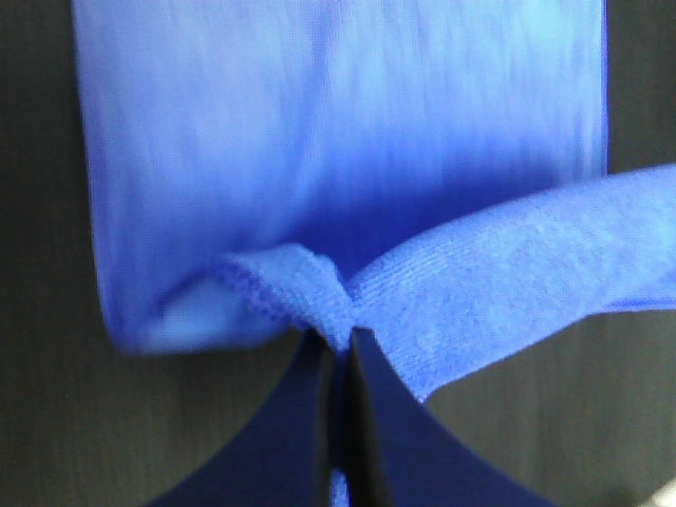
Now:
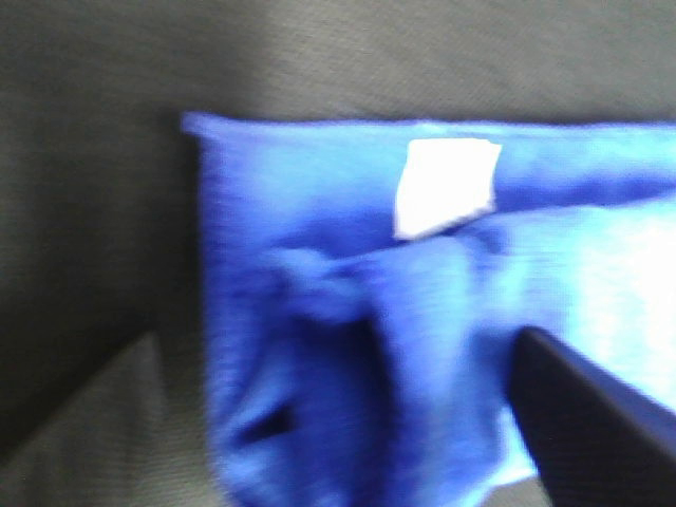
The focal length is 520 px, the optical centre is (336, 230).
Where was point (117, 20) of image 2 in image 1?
out of view
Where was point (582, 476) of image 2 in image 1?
on the gripper
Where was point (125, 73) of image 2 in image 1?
out of view
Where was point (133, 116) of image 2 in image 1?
out of view
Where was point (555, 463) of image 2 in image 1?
on the gripper
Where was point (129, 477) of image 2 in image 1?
on the gripper
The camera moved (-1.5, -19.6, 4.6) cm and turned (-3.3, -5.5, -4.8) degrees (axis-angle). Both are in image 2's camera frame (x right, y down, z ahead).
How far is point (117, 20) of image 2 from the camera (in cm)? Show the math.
Same point in image 1: out of view, so can't triangulate
Depth by eye ≈ 10.9 cm
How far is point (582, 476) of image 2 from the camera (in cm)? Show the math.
Same point in image 1: it moves with the camera, so can't triangulate
Depth by eye ≈ 8.8 cm
